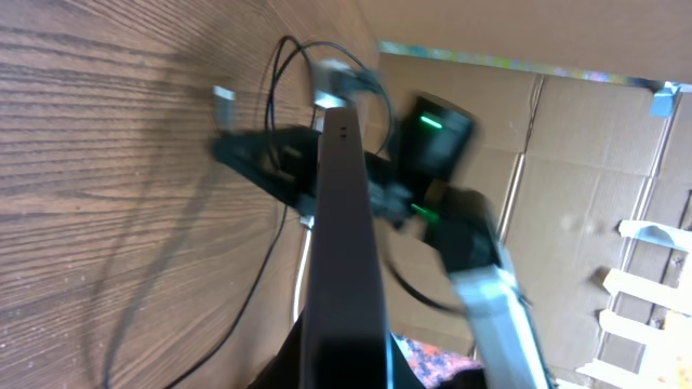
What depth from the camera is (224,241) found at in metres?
0.442

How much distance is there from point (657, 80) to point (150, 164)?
1.065m

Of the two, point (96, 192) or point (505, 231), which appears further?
point (505, 231)

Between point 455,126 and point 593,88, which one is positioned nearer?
point 455,126

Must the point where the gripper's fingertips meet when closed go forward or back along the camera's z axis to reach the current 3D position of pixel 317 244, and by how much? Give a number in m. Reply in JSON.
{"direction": "back", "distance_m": 0.017}

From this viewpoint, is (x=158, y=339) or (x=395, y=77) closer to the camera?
(x=158, y=339)

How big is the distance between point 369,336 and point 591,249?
1.070 m

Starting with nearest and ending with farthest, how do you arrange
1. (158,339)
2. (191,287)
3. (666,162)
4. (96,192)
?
(96,192) < (158,339) < (191,287) < (666,162)

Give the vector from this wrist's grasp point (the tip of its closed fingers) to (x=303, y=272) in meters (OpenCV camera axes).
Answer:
(-0.093, 0.133, 0.658)

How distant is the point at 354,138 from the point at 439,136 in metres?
0.208

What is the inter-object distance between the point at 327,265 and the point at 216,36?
0.346 m

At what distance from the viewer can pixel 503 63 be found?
0.916 m

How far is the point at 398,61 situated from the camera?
3.318 feet

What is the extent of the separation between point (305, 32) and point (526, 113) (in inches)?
26.55

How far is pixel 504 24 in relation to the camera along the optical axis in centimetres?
70.7

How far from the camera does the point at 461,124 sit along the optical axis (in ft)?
1.007

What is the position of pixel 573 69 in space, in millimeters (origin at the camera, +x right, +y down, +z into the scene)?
(557, -308, 855)

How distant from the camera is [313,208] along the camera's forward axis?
0.277 meters

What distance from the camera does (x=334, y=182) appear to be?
0.098 meters

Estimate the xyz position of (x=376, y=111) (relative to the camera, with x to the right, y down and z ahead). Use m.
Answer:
(0.088, -0.245, 1.036)

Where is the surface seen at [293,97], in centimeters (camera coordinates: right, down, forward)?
(-8.2, -15.0, 54.1)

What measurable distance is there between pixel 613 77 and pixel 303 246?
2.870ft

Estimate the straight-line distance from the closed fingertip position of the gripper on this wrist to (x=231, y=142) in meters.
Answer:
0.221

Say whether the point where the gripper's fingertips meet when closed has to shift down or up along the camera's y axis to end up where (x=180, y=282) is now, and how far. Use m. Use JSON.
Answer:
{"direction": "down", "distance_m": 0.060}

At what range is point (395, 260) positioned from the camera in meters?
1.043

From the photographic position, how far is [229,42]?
0.368 meters

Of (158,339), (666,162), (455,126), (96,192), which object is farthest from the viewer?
(666,162)
